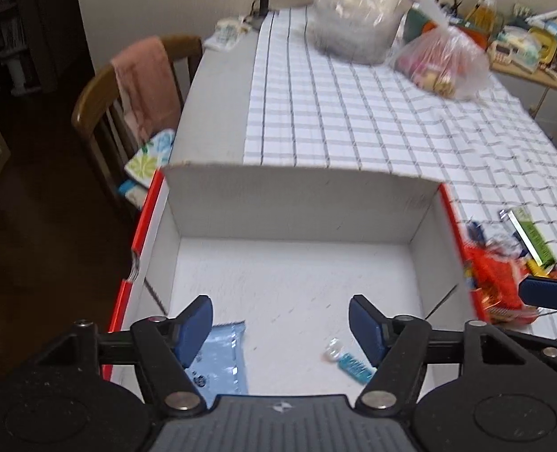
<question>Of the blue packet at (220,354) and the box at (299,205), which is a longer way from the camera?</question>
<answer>The box.</answer>
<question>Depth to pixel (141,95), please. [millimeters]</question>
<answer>714 millimeters.</answer>
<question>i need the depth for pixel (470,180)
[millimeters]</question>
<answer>467 millimeters.</answer>
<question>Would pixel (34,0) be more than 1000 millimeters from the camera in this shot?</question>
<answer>Yes.</answer>
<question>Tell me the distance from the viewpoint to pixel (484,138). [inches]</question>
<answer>21.5 inches.</answer>
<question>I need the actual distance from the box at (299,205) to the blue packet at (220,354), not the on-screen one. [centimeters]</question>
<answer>16.5 centimeters.</answer>
